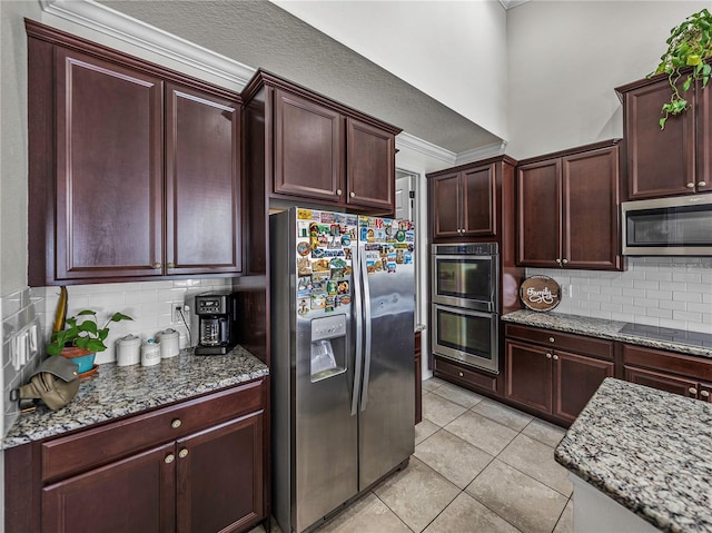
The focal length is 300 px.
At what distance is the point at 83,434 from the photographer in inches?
46.1

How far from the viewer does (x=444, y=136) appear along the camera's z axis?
3.33 meters

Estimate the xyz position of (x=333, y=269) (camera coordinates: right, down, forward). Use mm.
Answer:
(-127, 19, 1671)

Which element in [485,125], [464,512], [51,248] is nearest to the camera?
[51,248]

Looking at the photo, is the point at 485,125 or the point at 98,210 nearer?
the point at 98,210

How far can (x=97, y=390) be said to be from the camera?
1.39m

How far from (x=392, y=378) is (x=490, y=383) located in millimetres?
1613

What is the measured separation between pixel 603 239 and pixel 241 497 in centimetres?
320

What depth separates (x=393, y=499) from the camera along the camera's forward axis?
1893 mm

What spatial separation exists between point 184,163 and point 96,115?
40 centimetres

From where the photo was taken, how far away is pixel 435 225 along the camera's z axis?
3500 millimetres

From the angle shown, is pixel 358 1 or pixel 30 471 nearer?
pixel 30 471

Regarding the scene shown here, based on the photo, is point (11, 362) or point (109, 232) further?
point (109, 232)

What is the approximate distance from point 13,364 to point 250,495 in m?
1.21

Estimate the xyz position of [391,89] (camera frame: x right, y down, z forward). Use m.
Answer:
(0.28, -1.40, 2.39)

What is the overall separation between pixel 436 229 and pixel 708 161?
6.78ft

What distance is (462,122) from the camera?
2.98m

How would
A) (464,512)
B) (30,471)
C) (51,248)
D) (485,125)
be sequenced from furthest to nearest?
(485,125) → (464,512) → (51,248) → (30,471)

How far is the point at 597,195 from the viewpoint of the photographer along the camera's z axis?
2.57m

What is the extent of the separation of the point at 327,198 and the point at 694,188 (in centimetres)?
249

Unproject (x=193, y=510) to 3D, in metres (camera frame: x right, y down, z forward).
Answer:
(-0.77, 1.15, 1.42)

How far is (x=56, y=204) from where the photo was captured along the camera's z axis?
1338 mm

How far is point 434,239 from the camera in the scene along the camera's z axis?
11.6 feet
